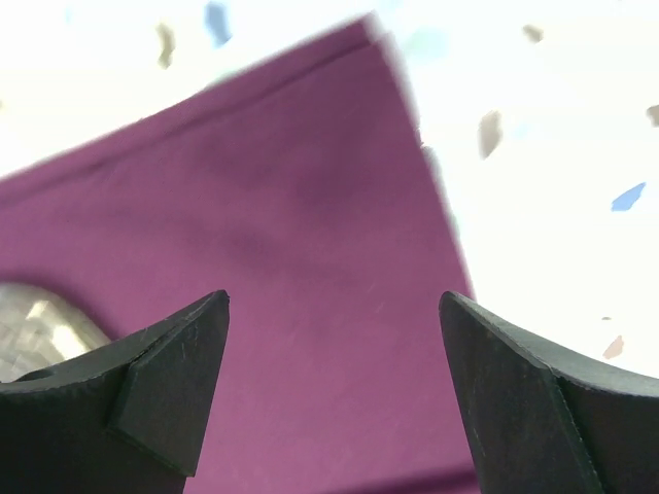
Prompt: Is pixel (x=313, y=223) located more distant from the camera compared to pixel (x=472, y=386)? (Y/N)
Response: Y

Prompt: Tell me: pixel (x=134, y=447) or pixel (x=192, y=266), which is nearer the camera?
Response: Pixel (x=134, y=447)

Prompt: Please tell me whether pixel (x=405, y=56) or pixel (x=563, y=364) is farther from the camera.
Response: Pixel (x=405, y=56)

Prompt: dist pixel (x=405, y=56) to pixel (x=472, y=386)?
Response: 11.9 cm

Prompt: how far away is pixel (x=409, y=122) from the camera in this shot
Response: 16.5 cm

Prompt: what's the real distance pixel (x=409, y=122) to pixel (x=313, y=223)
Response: 6.1 cm

